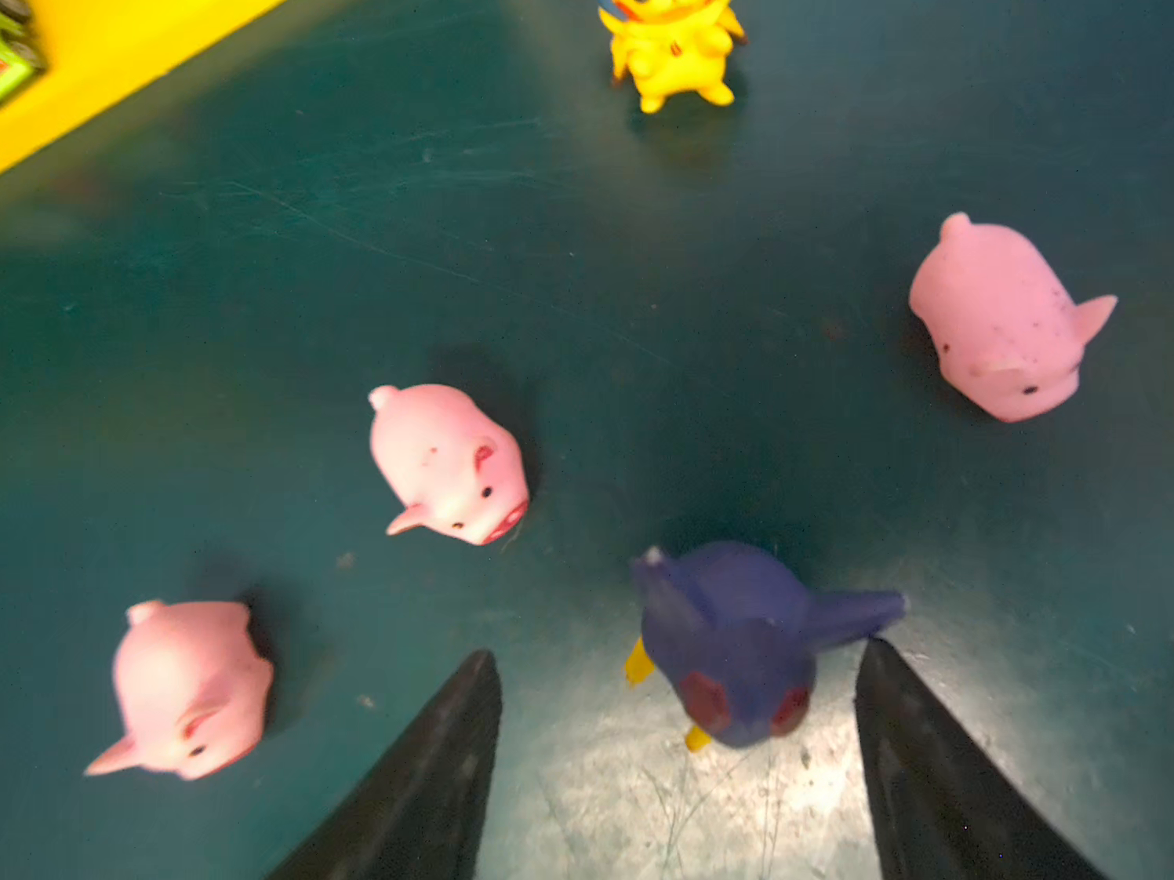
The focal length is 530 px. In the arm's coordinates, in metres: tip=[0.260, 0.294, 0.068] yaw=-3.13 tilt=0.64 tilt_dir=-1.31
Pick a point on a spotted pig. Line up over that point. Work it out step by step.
Spotted pig: pixel (1004, 319)
Going straight down, the gripper lands at: (677, 655)
Offset right in the image ≈ 0.076 m
Offset up in the image ≈ 0.069 m
Image right, in the arm's axes = (cos(yaw), sin(yaw)) = (cos(-3.13), sin(-3.13)) = (-1.000, -0.012)
Image up, in the arm's axes = (-sin(yaw), cos(yaw)) = (0.012, -1.000)
Move = offset right × image right + offset up × image up = 0.076 × (-1.000, -0.012) + 0.069 × (0.012, -1.000) = (-0.075, -0.070) m
Goal = tip + move = (0.260, 0.294) + (-0.075, -0.070) = (0.185, 0.224) m
Length of the move = √((-0.075)² + (-0.070)²) = 0.103 m
Lined up before the move (within 0.02 m)? 0.103 ≥ 0.02, so no
